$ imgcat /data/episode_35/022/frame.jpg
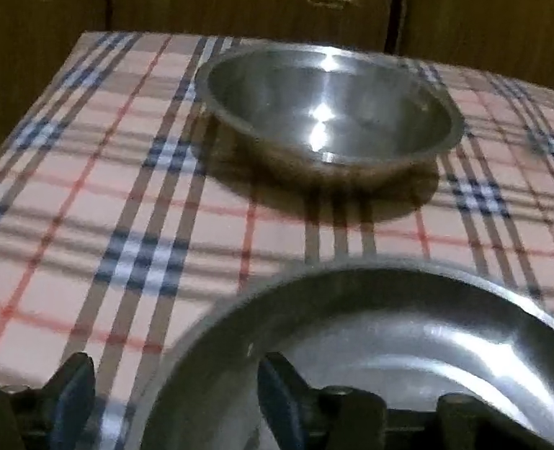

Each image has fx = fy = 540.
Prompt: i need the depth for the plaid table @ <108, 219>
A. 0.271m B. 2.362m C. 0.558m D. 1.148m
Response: A

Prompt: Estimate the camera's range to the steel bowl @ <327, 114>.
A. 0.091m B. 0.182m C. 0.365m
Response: C

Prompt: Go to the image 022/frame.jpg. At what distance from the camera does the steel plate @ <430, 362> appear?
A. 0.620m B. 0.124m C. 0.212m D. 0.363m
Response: C

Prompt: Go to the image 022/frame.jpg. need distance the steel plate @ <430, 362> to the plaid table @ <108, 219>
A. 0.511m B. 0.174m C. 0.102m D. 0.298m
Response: B

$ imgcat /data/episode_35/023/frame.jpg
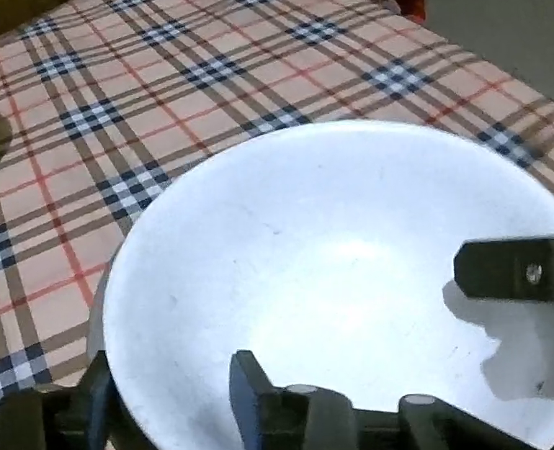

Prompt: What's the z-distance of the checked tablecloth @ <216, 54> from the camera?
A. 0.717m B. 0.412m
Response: B

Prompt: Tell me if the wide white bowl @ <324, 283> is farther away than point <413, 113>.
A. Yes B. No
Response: B

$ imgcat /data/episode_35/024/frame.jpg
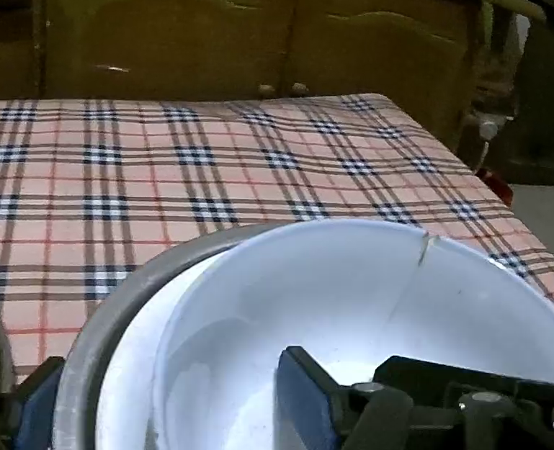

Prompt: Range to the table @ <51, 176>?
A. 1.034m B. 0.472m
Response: B

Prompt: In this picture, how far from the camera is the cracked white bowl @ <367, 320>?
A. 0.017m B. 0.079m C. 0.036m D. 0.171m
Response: D

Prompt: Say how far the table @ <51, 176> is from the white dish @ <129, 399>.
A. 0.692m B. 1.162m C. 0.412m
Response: C

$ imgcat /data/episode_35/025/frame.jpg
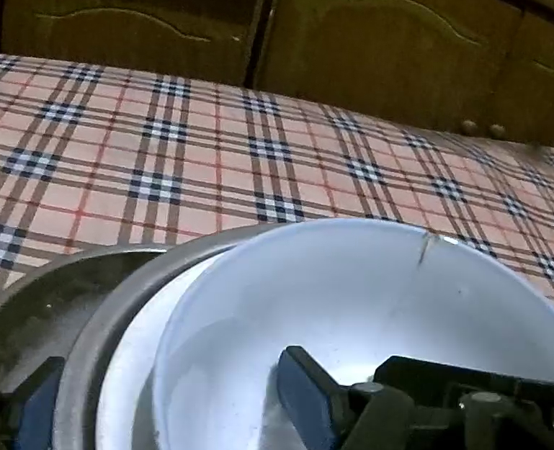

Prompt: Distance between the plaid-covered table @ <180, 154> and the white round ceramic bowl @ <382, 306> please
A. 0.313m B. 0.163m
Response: A

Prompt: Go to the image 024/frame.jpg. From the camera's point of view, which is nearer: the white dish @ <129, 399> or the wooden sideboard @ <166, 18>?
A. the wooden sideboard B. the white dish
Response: B

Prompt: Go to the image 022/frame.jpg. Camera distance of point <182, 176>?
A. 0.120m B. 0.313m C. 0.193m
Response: B

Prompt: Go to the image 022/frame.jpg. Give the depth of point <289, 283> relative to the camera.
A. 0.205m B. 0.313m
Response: A

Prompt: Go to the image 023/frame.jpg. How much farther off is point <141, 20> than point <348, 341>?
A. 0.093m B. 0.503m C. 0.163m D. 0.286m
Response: D

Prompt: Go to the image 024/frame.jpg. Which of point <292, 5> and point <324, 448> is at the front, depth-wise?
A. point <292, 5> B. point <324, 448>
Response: B

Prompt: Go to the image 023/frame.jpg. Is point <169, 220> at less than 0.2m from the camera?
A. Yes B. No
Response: A

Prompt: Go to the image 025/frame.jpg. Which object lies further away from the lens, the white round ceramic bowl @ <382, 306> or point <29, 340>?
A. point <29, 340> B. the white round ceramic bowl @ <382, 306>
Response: A

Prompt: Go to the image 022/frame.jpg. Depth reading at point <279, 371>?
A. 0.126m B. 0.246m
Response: A

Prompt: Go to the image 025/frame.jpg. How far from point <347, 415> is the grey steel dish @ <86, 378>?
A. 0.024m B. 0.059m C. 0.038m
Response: B

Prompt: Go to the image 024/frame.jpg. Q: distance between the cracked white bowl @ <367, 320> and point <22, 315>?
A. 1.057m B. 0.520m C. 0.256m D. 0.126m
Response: C

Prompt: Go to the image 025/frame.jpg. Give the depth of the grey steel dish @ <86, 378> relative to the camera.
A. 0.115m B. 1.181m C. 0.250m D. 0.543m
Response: A

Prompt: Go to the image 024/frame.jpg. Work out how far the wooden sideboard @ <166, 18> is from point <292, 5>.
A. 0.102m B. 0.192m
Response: B

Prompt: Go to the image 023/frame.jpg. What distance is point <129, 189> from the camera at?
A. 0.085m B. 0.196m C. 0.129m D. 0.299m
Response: D

